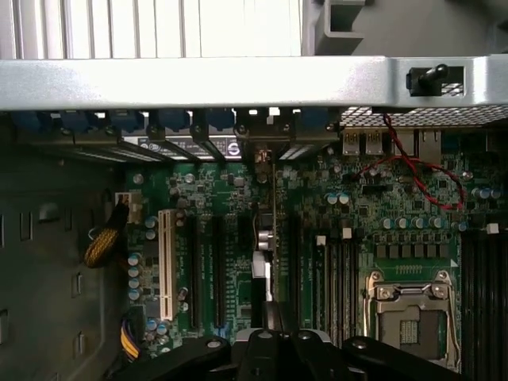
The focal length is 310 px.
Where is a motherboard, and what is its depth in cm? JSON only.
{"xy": [367, 259], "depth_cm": 25.7}
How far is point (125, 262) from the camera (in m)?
0.252
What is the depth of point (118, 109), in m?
0.105
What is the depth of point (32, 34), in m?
0.274
